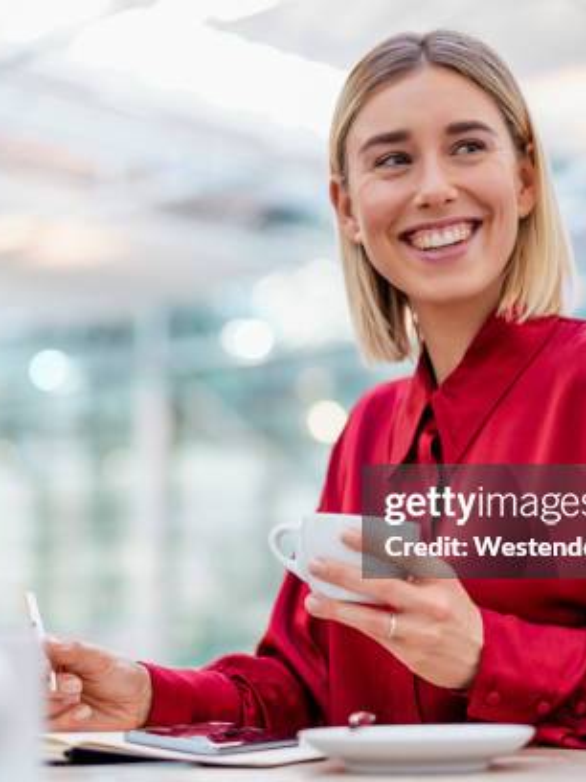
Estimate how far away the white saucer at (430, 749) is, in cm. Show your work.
Opposite edges: (299, 743), (533, 737)
Real size ≈ 16.9 cm
Size in pixels = √((533 − 299)² + (743 − 737)²) = 234 px
Focal length ≈ 1520 px
Depth = focal length × real size / size in pixels = 1520 × 16.9 / 234 = 109.8 cm
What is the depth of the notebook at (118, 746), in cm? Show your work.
Opposite edges: (45, 746), (319, 753)
Real size ≈ 23.0 cm
Size in pixels = √((319 − 45)² + (753 − 746)²) = 274 px
Depth = focal length × real size / size in pixels = 1520 × 23.0 / 274 = 127.6 cm
